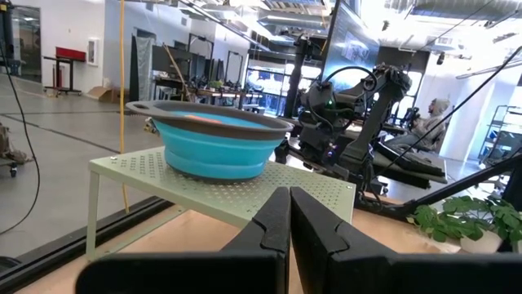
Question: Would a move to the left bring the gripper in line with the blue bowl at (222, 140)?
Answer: yep

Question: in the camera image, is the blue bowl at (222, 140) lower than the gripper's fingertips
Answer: nope

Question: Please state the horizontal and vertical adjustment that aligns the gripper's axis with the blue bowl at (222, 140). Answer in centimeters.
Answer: 5.6 to the left, then 3.4 down

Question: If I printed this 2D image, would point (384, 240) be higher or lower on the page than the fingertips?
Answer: lower

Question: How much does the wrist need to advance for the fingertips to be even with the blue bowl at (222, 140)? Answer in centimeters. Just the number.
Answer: 17.9

